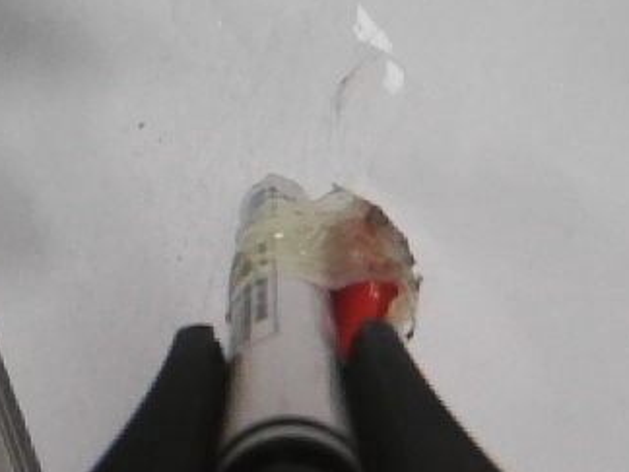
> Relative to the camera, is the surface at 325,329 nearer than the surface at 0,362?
yes
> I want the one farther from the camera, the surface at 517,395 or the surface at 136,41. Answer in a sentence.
The farther one is the surface at 136,41.
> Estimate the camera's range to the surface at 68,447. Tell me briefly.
About 302 mm from the camera.
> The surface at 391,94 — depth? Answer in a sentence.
It's roughly 266 mm from the lens.
